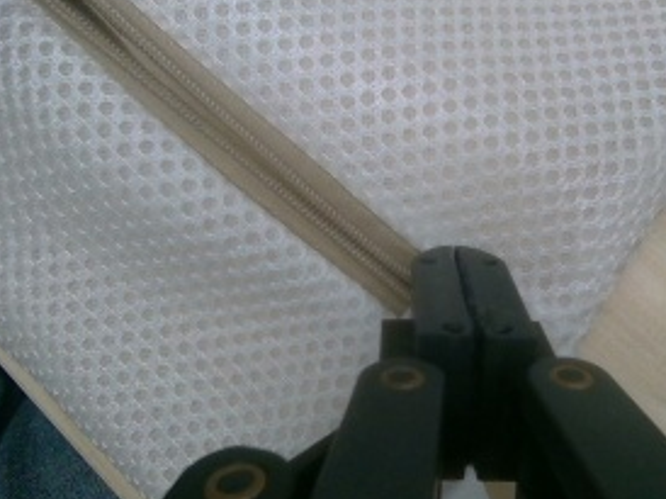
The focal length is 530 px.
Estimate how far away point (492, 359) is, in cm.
7.0
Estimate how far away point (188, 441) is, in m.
0.092
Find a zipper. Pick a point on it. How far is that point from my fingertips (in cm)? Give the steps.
Where the fingertips would meet: at (446, 288), depth ≈ 11.2 cm
Zipper: at (244, 137), depth ≈ 10.1 cm
Forward = object depth - fingertip depth = 10.1 - 11.2 = -1.1 cm
Right of the fingertips ≈ -3.9 cm
Down from the fingertips ≈ -2.9 cm
Total distance = sqrt(forward^2 + right^2 + down^2) = sqrt((-1.1)^2 + (-3.9)^2 + (-2.9)^2) = 5.0 cm
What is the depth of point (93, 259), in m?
0.111
